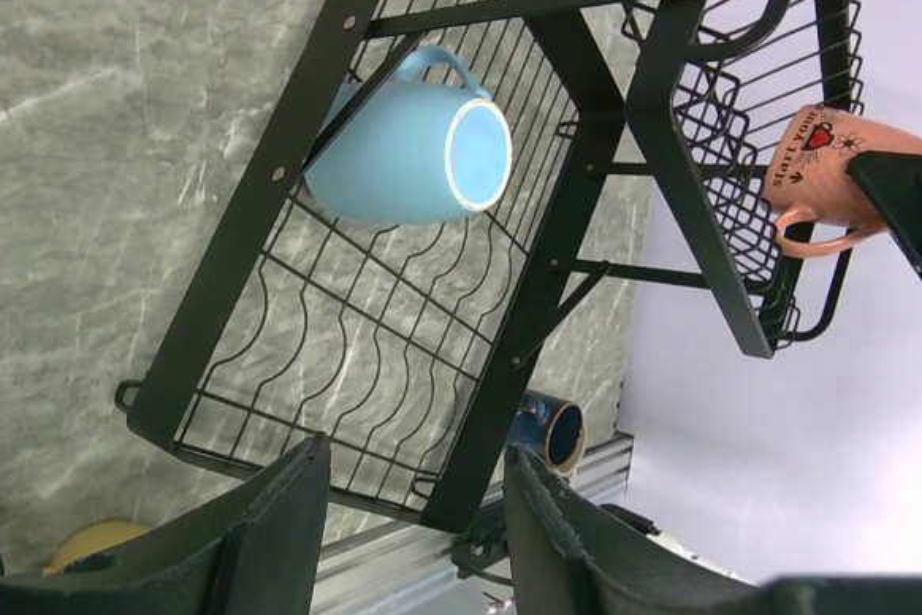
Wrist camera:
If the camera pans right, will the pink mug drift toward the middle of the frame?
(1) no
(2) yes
2
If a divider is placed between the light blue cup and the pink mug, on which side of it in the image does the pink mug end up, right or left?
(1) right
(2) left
1
